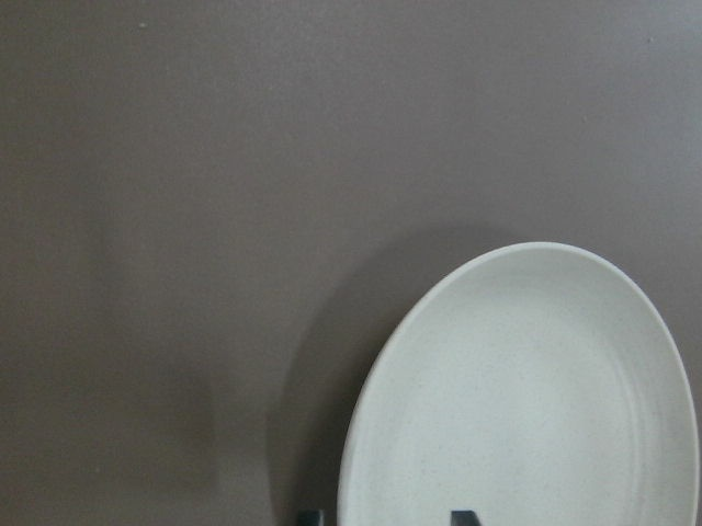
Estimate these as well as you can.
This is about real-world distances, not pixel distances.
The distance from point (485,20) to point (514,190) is 8.6 centimetres.
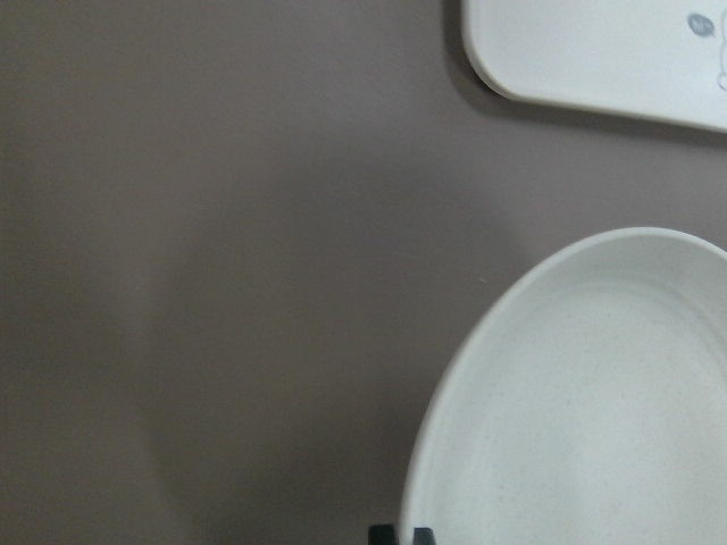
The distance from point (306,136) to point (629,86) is 21.5 centimetres.
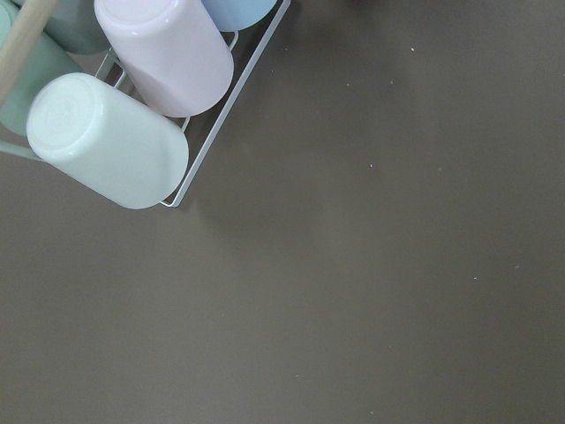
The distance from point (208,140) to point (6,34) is 17.8 centimetres.
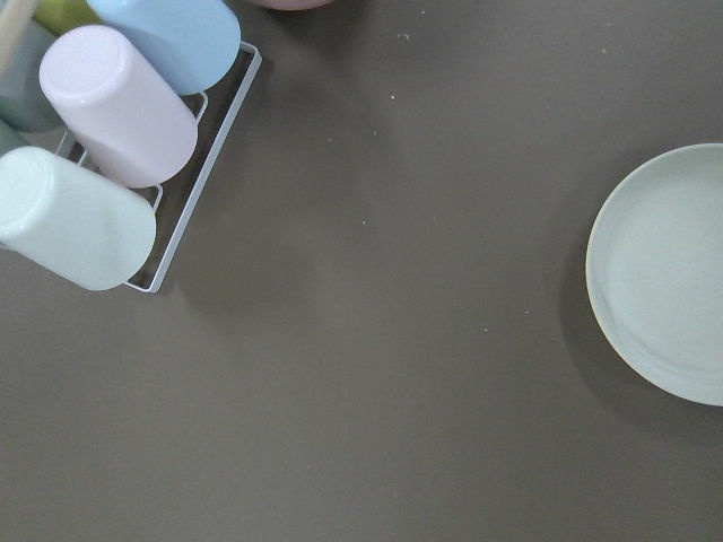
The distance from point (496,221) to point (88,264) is 30.5 centimetres.
